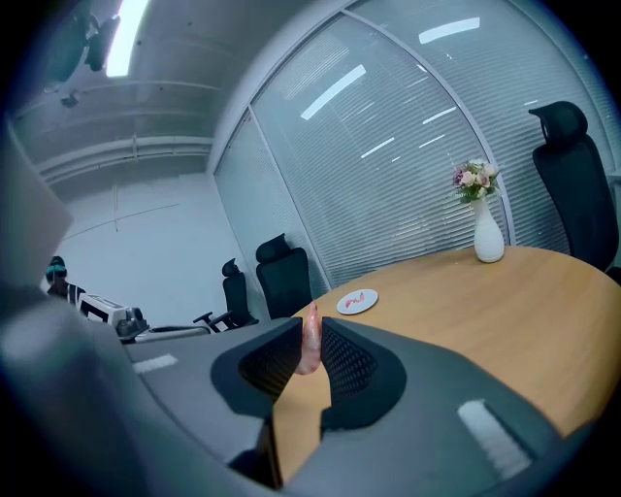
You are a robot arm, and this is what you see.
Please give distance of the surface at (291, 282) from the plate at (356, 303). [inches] approx 24.9 inches
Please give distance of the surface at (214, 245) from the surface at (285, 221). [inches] approx 45.5 inches
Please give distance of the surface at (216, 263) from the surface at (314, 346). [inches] approx 75.2 inches
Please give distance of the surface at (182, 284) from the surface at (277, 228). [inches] approx 51.9 inches
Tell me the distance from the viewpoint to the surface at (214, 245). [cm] 164.0 centimetres or so.
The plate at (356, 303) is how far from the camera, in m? That's 0.489 metres.
